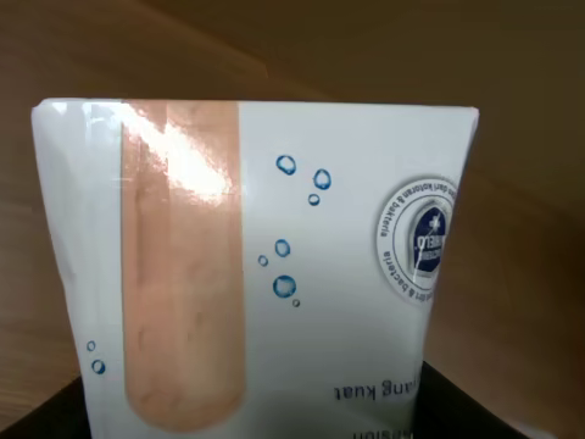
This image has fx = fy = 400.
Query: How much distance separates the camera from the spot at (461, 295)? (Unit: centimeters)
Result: 48.4 cm from the camera.
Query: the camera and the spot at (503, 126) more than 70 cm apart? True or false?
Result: false
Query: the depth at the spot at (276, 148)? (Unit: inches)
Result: 2.8 in from the camera.
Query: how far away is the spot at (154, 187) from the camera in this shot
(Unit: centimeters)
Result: Estimated at 6.7 cm.
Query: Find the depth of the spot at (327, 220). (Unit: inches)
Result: 2.8 in or so.
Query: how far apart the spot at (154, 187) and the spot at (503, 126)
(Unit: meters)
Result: Estimated: 0.524 m.
